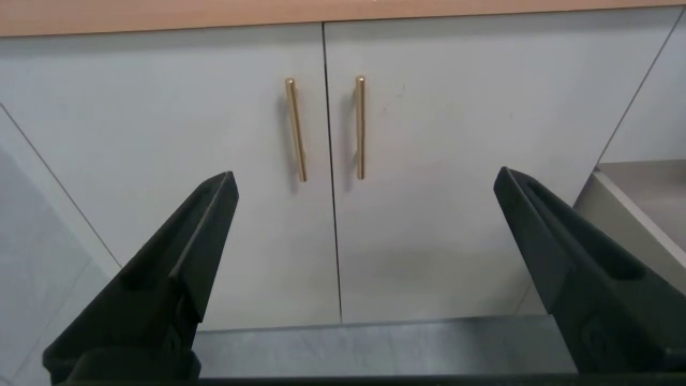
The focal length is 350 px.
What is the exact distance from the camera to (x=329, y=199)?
1.699 ft

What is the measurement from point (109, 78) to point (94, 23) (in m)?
0.061

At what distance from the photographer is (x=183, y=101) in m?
0.405

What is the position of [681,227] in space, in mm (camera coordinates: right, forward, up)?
(588, 598, -55)

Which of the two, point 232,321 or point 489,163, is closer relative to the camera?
point 489,163

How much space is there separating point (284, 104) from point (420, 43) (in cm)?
16.6

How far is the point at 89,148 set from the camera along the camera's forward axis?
1.467 feet

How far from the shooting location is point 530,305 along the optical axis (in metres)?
0.757

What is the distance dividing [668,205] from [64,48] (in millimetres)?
863

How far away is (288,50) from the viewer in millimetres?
369

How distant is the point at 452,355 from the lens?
833 millimetres

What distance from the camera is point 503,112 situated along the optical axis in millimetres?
430

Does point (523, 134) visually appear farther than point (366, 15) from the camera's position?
Yes

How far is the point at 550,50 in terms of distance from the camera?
380 mm

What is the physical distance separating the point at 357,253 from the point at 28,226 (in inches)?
19.06

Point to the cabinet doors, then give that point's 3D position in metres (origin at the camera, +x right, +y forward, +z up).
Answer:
[322, 161], at (-0.027, 0.469, 0.047)

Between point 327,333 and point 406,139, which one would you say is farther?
point 327,333

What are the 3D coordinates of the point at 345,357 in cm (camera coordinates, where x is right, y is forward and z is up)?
(0.9, 83.6, -38.7)
